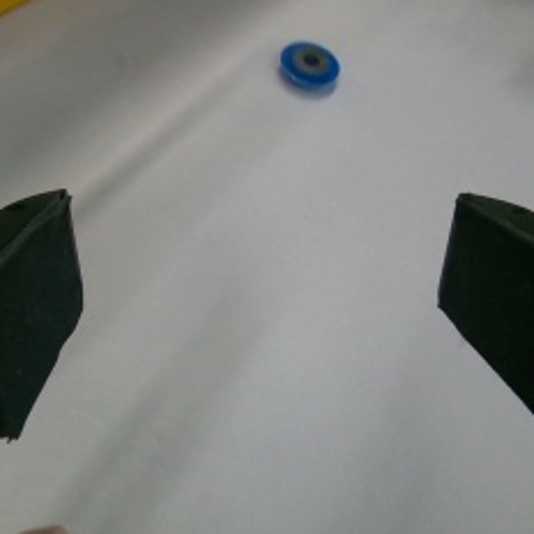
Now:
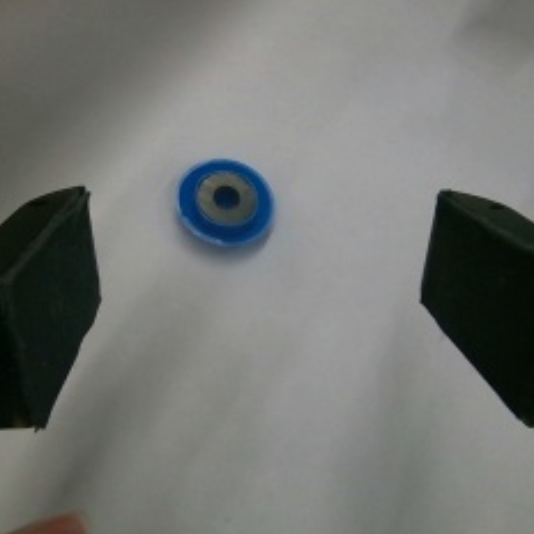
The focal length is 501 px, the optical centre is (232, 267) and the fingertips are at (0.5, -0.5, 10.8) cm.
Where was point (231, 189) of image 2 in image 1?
[314, 56]
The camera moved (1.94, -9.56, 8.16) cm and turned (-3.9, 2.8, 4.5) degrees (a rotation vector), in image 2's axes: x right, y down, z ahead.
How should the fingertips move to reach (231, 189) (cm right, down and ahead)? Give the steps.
In image 1: (314, 56)
Lens distortion: small
With the camera's turn undone = (314, 56) rotated by (3.9, -2.8, -4.5) degrees = (273, 11)
Disparity in y = 11 - 189 = -178 px
Pixels from centre = 11 - 267 = -256 px
Depth = (focal length × move down - pixels from centre × move ahead) / disparity = (501 × (-9.56) - (-256) × 8.16) / (-178) = (-4789.56 - (-2088.96)) / (-178) = -2700.6 / (-178) = 15.2 cm
Right of the camera = (x - centre x) × depth / focal length = (231 - 232) × 15.2 / 501 = 0.0 cm
Down from the camera = (y - centre y) × depth / focal length = (189 - 267) × 15.2 / 501 = -2.4 cm
From the fingertips = (right, down, depth) - fingertips = (0.0, -2.4, 15.2) - (0.5, -0.5, 10.8) = (-0.5, -1.9, 4.4) cm
Would closing now pinch that exact spot? no
